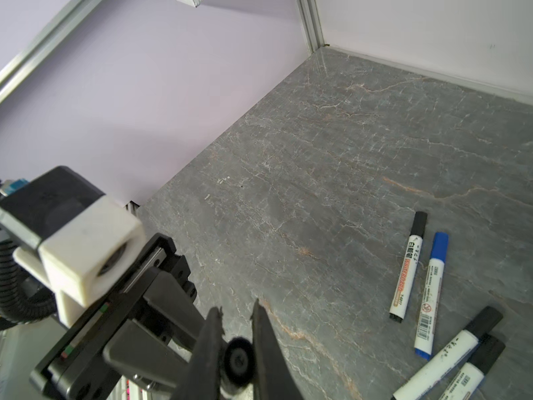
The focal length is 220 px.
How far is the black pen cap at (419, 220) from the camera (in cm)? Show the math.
Physical size ≈ 3.2 cm
Edge pixels: (416, 235), (422, 211)
Size in pixels = sqrt((422 - 416)^2 + (235 - 211)^2) = 25 px
Distance from the camera = focal length * physical size / size in pixels = 220 * 3.2 / 25 = 28.2 cm
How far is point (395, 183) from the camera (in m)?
0.347
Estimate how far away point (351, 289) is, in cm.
30.8
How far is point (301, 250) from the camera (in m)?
0.370
